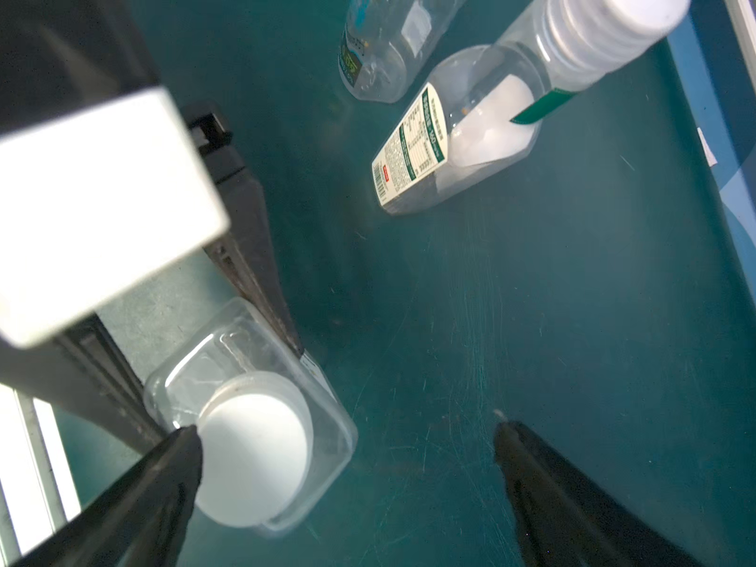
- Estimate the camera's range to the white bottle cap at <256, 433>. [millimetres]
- 96 millimeters
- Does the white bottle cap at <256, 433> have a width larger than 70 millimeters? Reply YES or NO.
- NO
